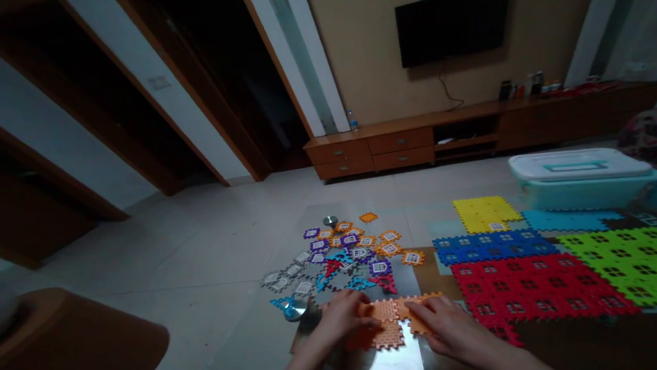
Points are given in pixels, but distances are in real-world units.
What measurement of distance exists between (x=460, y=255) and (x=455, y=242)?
0.051 meters

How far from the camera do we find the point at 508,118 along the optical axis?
1.438 m

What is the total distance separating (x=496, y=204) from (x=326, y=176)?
154.0cm

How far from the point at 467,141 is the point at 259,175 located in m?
2.275

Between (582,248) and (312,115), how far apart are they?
2055mm

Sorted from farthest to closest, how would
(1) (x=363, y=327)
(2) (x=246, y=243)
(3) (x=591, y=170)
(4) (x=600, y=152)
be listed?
(2) (x=246, y=243) → (4) (x=600, y=152) → (3) (x=591, y=170) → (1) (x=363, y=327)

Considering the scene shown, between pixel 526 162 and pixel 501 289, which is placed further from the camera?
pixel 526 162

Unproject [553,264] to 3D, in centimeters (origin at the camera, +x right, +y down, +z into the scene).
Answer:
(45.0, 20.9, 35.3)

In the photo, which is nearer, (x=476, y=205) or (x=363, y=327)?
(x=363, y=327)

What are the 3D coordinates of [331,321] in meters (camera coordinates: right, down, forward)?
(0.004, 0.269, 0.302)

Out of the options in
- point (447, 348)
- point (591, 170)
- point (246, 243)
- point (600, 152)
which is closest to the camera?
point (447, 348)

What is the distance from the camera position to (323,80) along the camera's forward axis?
1.880m

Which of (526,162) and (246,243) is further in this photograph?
(246,243)

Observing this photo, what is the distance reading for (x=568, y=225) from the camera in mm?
433

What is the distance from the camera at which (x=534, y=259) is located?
378mm

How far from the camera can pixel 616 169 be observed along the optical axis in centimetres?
42.7

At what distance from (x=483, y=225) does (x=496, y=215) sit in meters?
0.064

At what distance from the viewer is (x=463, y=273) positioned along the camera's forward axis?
397 mm

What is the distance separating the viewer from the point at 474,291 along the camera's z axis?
1.156 feet

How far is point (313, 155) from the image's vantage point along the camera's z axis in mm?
1881

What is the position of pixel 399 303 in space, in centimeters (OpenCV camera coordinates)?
(13.5, 30.4, 37.8)

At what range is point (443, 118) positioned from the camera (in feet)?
6.562

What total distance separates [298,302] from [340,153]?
1.583m
